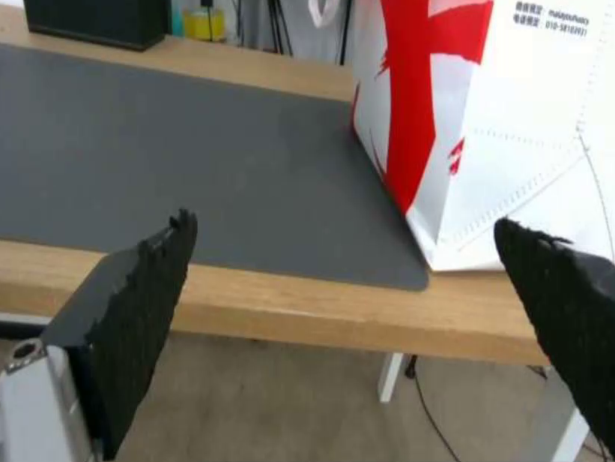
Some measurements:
So how far away from us is the bag at [527, 100] in this picture? [cm] No need to be exact. -> 25 centimeters
Range to the spot at [572, 131]? [cm] No need to be exact. -> 26 centimeters
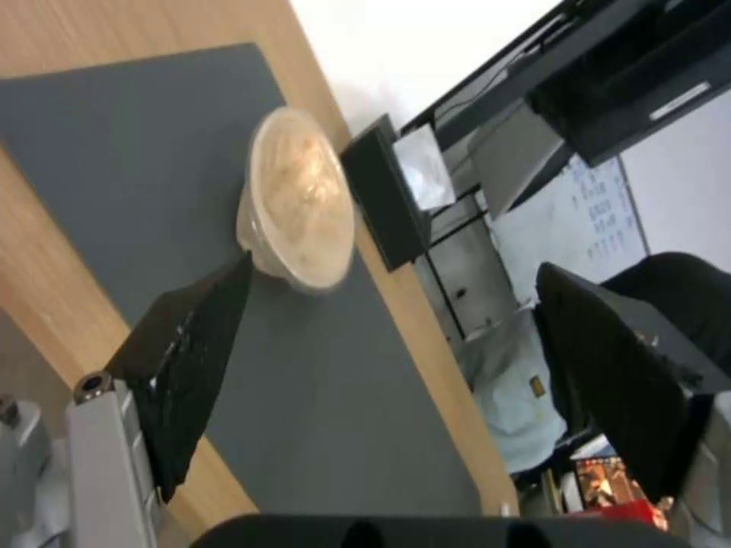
So how far away from us is the bowl at [301, 202] in this picture? [cm] No need to be exact. -> 46 centimeters
Range to the spot at [336, 199]? [cm] No need to be exact. -> 48 centimeters
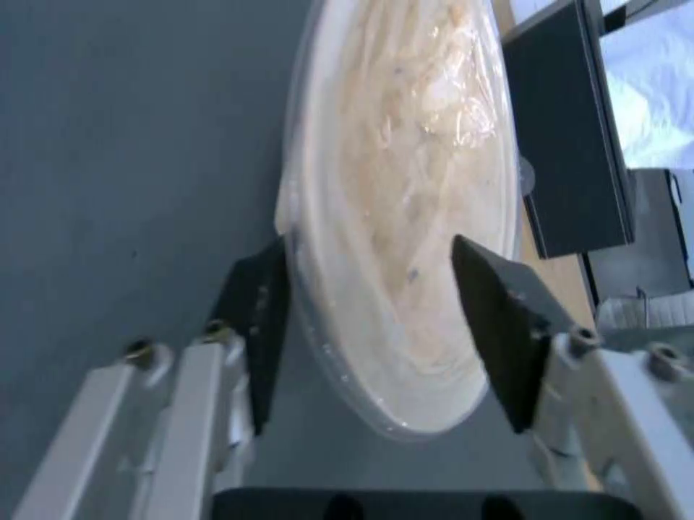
So how far away from us is the spot at [96, 105] in this picture? [cm] No need to be exact. -> 13 centimeters
Range to the spot at [632, 268]? [cm] No need to be exact. -> 222 centimeters
